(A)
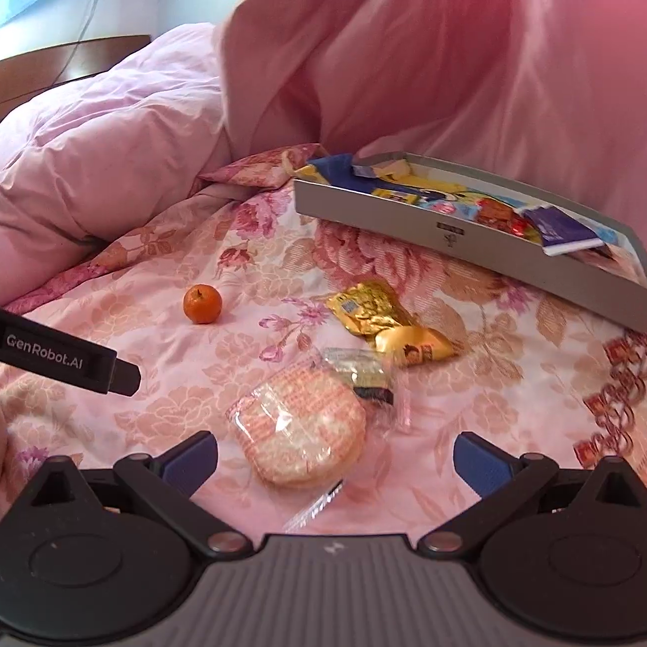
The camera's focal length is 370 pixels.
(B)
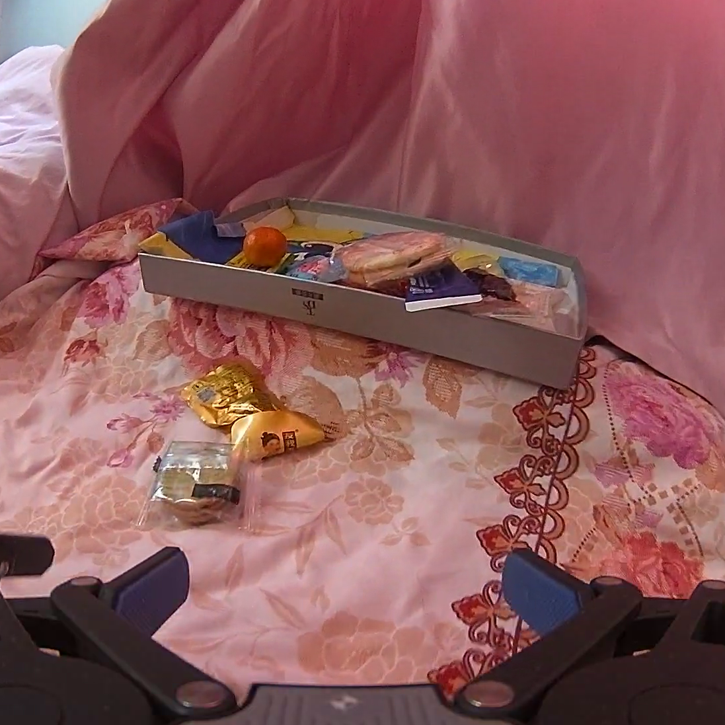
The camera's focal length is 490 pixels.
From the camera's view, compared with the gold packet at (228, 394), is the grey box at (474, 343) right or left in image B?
right
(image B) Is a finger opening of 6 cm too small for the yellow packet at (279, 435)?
no
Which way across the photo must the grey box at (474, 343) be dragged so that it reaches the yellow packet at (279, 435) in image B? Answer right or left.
left
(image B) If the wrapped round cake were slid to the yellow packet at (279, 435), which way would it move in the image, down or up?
down
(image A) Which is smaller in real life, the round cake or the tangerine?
the tangerine
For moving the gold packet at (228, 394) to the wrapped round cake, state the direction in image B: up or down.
up
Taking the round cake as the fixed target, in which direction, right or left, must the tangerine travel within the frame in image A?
right
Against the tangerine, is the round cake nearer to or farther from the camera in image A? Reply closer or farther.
closer
